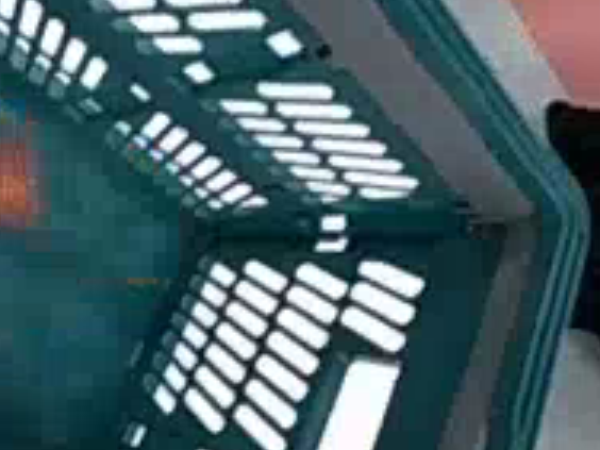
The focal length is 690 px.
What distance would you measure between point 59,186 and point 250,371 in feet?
0.506

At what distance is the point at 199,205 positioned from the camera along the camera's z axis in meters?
0.438

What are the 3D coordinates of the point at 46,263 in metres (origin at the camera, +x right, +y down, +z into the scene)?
(-0.148, 0.023, 0.387)

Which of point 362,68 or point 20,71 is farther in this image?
point 20,71

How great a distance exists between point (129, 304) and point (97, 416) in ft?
0.232

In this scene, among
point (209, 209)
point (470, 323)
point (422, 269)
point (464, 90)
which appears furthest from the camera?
point (209, 209)

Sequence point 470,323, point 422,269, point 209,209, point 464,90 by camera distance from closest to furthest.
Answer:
point 464,90, point 470,323, point 422,269, point 209,209

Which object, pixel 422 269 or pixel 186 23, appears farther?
pixel 422 269

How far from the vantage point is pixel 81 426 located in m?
0.406

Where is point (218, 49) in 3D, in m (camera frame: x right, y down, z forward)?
(-0.034, -0.072, 0.279)

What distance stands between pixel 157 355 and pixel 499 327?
221 mm

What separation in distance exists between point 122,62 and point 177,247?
0.168 m

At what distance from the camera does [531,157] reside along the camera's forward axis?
277 millimetres

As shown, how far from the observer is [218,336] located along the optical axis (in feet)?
1.341

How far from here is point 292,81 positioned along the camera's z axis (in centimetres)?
28.1

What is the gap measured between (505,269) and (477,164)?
0.155 feet

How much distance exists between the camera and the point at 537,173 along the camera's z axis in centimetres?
28.0

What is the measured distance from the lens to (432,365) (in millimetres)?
299

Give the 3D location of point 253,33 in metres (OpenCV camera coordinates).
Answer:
(-0.018, -0.074, 0.264)

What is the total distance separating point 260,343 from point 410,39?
0.193m

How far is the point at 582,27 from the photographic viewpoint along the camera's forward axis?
10.524 ft

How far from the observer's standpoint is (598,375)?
10.043ft
